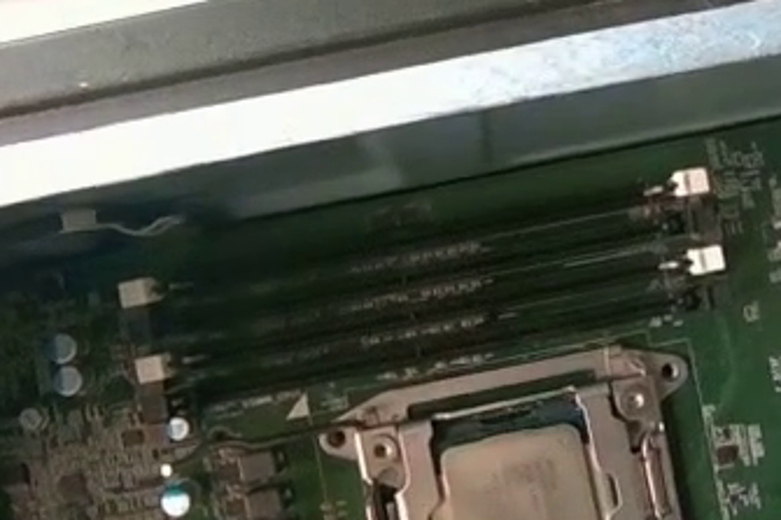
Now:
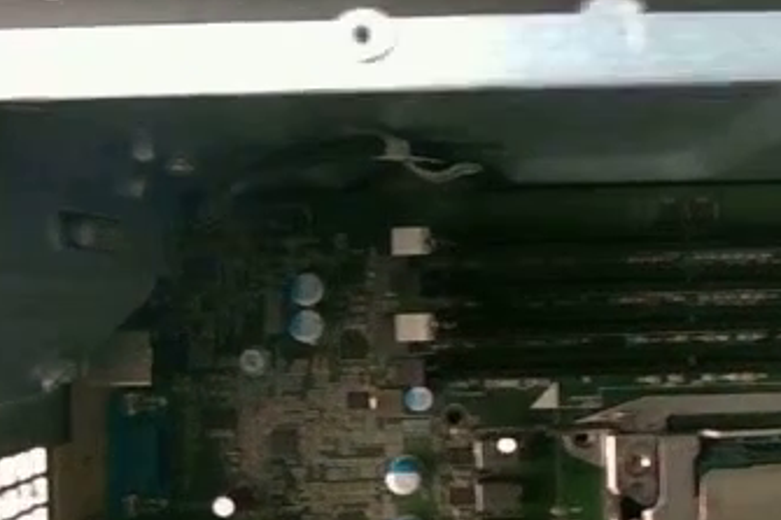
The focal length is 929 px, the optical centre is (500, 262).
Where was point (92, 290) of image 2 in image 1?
out of view
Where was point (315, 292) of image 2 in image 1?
[70, 349]
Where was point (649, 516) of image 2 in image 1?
[400, 497]
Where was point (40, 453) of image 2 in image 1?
out of view
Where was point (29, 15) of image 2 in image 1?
out of view
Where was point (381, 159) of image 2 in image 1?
[70, 231]
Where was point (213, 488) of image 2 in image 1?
out of view
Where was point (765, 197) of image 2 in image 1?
[466, 193]
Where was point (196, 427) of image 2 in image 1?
out of view
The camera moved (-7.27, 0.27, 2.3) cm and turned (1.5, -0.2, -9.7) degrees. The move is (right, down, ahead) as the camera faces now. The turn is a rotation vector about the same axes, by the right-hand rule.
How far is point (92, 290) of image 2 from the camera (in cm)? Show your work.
In image 1: out of view, so can't triangulate
Depth by eye ≈ 16.1 cm
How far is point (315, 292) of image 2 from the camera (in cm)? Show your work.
In image 1: (70, 349)
Lens distortion: small
Corrected for the turn = (70, 349) rotated by (-1.5, 0.2, 9.7) degrees = (63, 300)
Shift in x = 63 - 315 = -252 px
Pixels from centre = 63 - 500 = -437 px
Depth = (focal length × move right - pixels from centre × move ahead) / shift = (929 × (-7.27) - (-437) × 2.3) / (-252) = (-6753.83 - (-1005.1)) / (-252) = -5748.73 / (-252) = 22.8 cm
